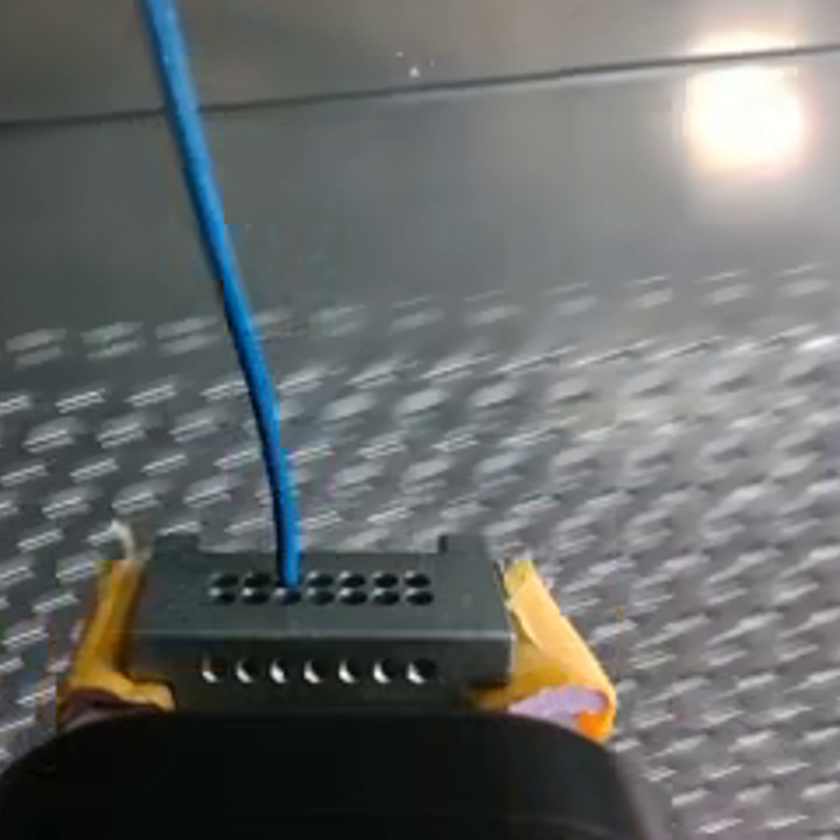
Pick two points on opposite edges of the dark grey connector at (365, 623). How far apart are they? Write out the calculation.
Physical size ≈ 4.1 cm
Edges: (131, 623), (509, 623)
Size in pixels = 509 − 131 = 378 px
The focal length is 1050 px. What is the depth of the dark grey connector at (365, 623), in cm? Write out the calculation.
Distance from the camera = focal length × physical size / size in pixels = 1050 × 4.1 / 378 = 11.4 cm
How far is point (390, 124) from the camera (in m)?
0.257
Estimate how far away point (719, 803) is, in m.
0.323
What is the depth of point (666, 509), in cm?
29.1
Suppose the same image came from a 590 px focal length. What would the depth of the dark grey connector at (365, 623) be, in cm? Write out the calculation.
Distance from the camera = focal length × physical size / size in pixels = 590 × 4.1 / 378 = 6.4 cm
